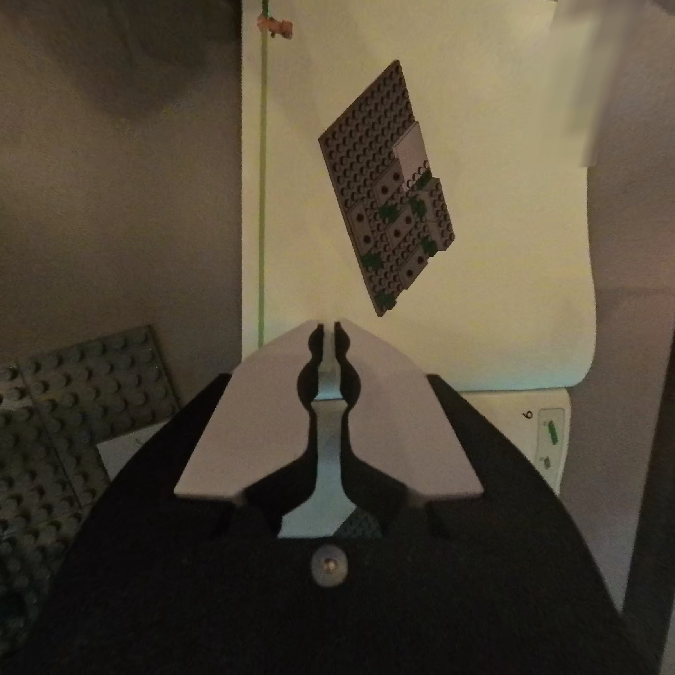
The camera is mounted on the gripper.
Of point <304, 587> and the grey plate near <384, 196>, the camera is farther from the grey plate near <384, 196>.
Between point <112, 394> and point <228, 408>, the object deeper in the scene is point <112, 394>.
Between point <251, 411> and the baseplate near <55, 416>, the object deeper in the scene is the baseplate near <55, 416>.
